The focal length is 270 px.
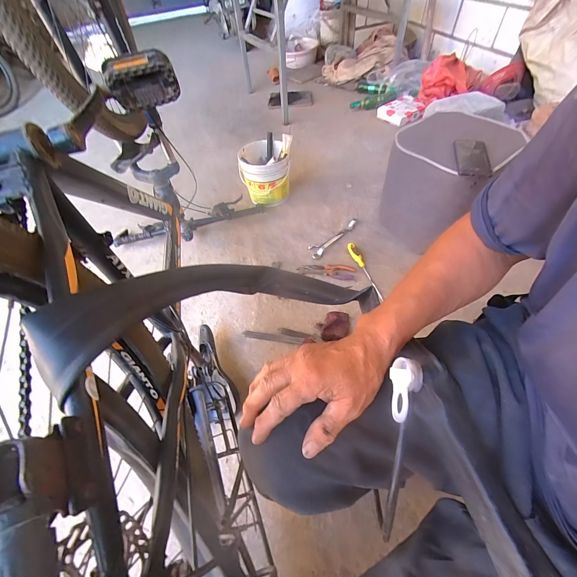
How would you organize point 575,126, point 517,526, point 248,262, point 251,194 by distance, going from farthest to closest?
point 251,194 → point 248,262 → point 517,526 → point 575,126

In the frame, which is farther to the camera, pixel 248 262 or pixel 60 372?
pixel 248 262

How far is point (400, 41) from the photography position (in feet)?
5.132

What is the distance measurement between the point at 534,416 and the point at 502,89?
5.432ft

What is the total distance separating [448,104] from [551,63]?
1.097 feet

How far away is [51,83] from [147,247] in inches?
26.08

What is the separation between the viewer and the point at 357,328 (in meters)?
0.309

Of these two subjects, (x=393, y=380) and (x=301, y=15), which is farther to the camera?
(x=301, y=15)

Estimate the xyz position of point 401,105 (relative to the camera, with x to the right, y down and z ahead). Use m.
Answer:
(0.618, -1.003, 1.485)

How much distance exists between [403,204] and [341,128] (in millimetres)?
884

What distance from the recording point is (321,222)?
1.096 metres

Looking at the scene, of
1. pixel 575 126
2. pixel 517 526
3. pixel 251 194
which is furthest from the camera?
pixel 251 194

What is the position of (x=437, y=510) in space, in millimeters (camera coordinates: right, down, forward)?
(214, 320, 389)

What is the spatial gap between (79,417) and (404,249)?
948 mm

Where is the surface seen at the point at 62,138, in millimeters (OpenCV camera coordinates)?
(-228, -152, 274)

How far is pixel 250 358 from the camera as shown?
31.16 inches

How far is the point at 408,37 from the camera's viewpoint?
1.560 metres

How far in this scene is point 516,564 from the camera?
0.239m

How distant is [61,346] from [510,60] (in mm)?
1879

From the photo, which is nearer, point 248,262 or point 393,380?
point 393,380

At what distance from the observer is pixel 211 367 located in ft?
2.262

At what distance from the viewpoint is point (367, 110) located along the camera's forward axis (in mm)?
1568

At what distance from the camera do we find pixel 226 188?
128.3cm
